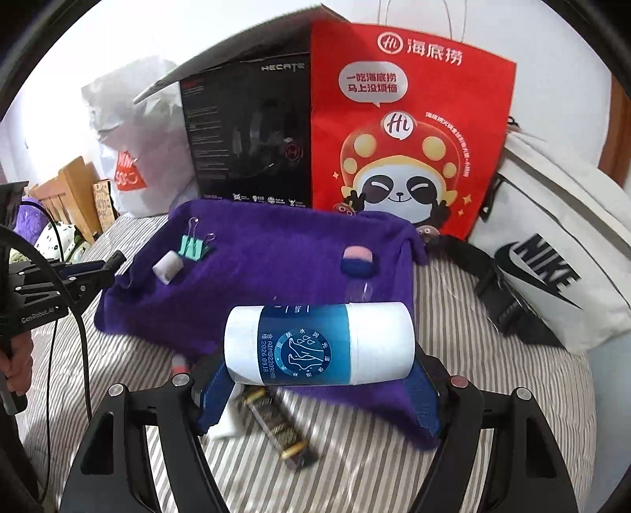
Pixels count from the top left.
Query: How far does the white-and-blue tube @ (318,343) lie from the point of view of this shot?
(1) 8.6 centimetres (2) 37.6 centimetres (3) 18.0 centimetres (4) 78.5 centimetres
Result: 1
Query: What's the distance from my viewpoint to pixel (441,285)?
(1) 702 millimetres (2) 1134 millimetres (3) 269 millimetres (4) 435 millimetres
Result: 3
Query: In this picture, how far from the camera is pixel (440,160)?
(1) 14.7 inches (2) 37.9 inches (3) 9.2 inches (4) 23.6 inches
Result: 3
